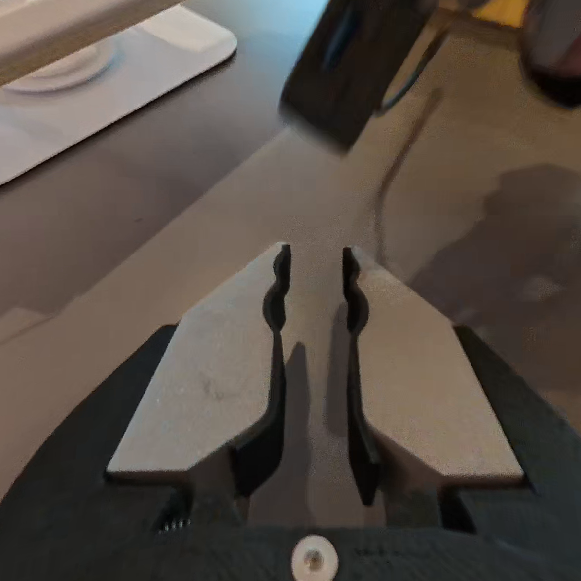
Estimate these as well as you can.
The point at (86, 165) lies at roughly 24cm from the camera.
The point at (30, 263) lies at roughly 21cm from the camera.
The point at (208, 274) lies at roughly 20cm from the camera.
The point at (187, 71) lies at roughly 29cm from the camera.
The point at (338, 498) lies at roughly 15cm from the camera.
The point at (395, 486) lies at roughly 7cm from the camera.
